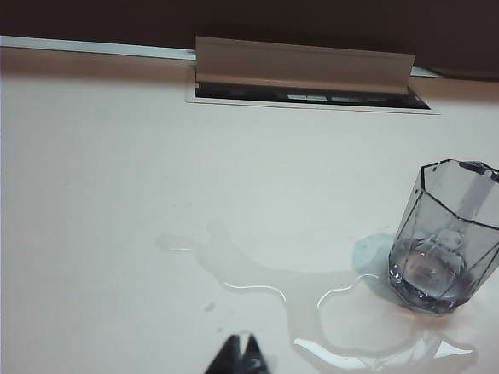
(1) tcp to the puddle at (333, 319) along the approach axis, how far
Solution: Close to 5.9 inches.
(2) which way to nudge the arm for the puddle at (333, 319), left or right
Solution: Right!
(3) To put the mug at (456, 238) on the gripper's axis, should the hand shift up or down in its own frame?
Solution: In the gripper's frame, the vertical direction toward the mug at (456, 238) is down.
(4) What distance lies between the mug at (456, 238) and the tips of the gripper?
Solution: It's 8.2 inches.
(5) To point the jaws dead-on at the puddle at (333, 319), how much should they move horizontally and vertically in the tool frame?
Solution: The gripper should go 1.9 inches right and 5.8 inches down.
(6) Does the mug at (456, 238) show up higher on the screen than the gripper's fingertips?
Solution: Yes.
